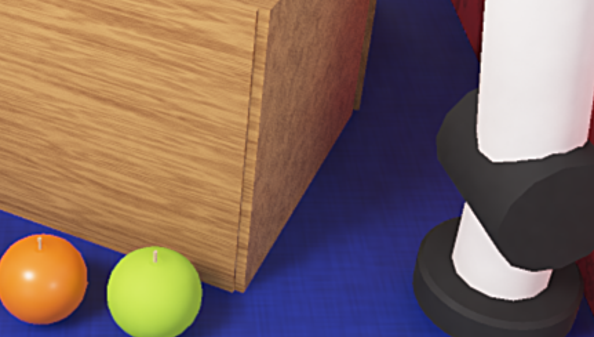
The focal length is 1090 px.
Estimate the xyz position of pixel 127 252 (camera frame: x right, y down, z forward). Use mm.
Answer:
(-140, 69, 899)

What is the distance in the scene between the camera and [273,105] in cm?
79.9

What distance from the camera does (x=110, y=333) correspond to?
0.833m

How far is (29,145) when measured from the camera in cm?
87.0

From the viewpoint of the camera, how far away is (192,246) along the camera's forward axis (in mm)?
867

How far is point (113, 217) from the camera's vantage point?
34.71 inches

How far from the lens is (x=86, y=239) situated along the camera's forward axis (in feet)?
2.983

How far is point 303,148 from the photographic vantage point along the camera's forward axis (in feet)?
3.062

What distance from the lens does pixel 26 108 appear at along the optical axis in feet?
2.780

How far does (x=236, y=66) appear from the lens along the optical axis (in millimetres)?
751
